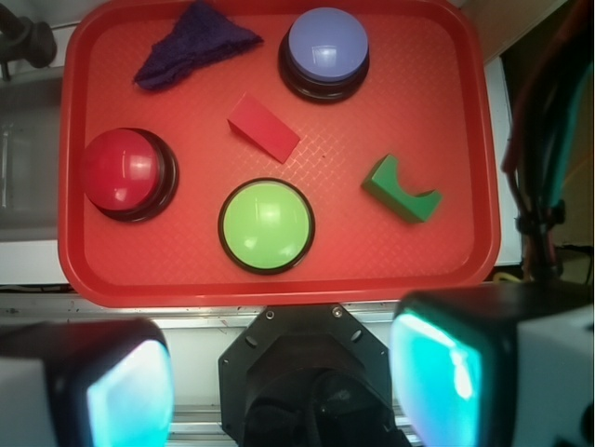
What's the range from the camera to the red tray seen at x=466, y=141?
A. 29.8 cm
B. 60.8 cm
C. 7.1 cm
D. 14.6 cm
A

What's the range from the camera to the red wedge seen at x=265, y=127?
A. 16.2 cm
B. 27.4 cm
B

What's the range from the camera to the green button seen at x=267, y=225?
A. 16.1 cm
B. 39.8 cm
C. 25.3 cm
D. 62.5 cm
C

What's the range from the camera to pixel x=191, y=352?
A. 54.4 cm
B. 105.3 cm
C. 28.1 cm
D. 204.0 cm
C

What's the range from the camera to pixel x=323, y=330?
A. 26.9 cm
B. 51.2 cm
A

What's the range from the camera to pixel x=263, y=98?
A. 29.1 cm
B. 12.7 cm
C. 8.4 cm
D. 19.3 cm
A

